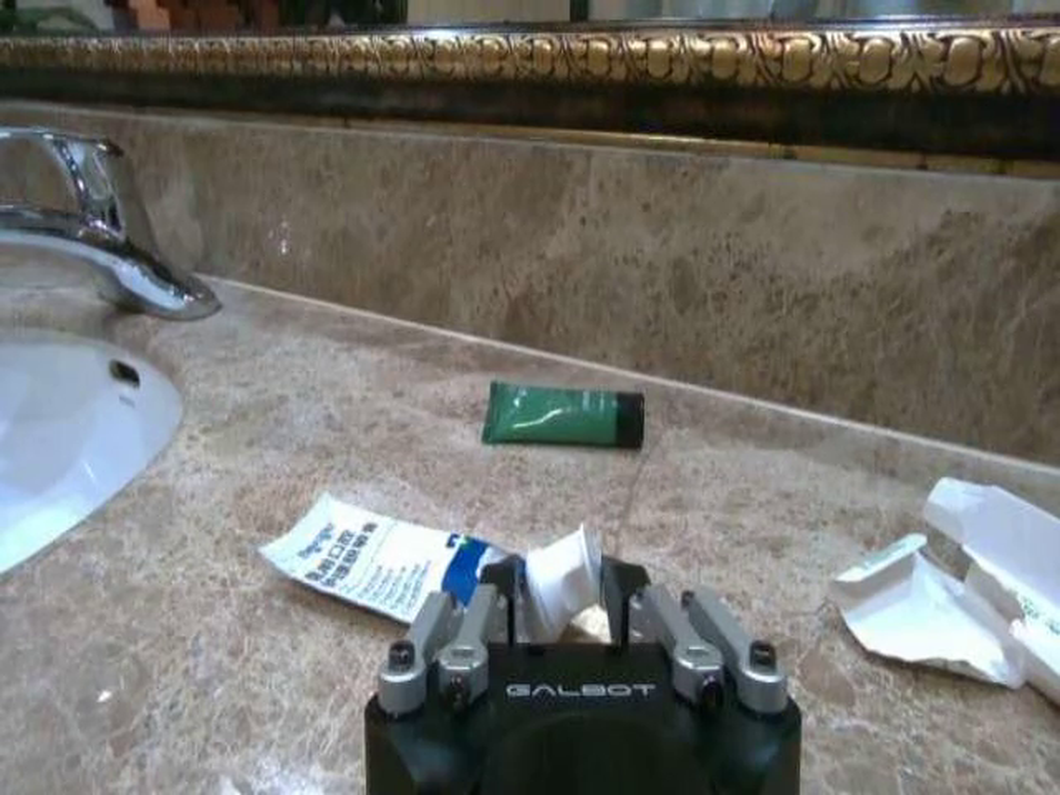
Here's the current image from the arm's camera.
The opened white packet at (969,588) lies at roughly 23 cm from the camera.
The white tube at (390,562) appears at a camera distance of 25 cm.
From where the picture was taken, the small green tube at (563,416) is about 34 cm away.
